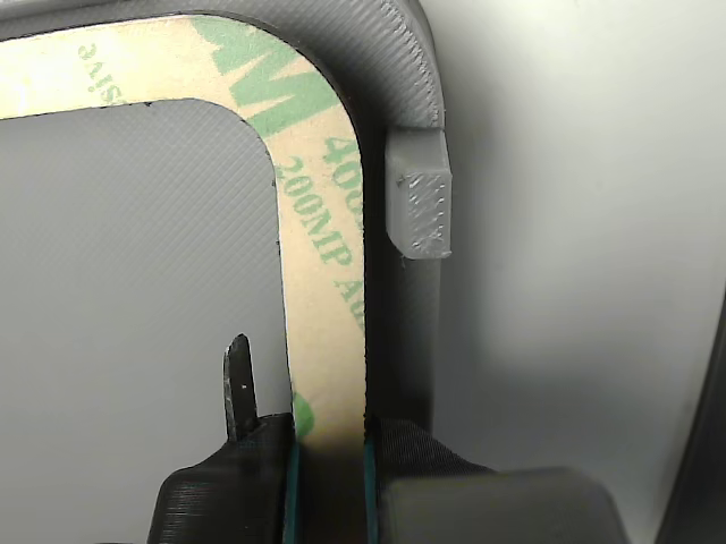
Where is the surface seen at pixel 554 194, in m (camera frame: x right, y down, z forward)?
(0.040, -0.022, 0.173)

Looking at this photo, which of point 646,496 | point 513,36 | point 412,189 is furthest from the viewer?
point 646,496

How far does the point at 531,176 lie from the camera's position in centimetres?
17.1

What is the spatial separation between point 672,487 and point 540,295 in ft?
0.270

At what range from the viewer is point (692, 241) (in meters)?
0.177

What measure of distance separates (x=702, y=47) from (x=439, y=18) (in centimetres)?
6.1

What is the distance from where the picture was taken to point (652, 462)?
209 mm

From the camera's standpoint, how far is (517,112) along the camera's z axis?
16.5 centimetres

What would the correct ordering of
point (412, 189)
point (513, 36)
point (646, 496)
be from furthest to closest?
point (646, 496), point (513, 36), point (412, 189)

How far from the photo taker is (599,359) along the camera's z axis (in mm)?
193

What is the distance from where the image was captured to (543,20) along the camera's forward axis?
0.508 feet

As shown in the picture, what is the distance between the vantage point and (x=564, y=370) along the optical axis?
195 millimetres

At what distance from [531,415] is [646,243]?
56mm

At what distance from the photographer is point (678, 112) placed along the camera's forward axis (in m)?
0.162

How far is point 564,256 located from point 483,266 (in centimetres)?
1.9

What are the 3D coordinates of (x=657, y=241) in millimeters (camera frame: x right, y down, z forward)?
(68, -12, 178)

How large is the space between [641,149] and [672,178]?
11 millimetres

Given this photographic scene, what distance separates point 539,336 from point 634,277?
0.028 metres

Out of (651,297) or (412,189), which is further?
(651,297)

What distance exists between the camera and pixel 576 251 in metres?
0.179

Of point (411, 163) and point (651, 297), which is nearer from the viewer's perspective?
point (411, 163)

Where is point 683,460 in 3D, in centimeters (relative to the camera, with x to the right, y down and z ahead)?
(9.0, 5.0, 20.8)
